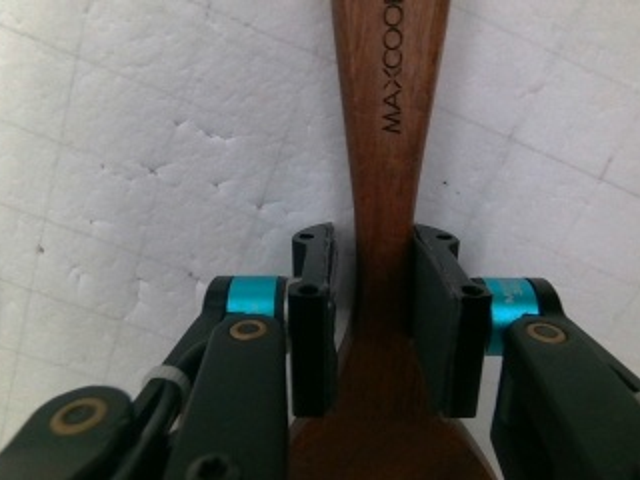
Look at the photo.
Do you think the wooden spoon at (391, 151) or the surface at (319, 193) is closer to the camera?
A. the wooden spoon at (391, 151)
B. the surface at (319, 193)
A.
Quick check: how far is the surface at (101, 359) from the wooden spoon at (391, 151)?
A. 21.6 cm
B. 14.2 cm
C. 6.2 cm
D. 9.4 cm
D.
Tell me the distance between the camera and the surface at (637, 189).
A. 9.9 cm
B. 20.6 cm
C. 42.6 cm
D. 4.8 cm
A.
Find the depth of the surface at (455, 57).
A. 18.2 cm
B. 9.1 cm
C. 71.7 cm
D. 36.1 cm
B.
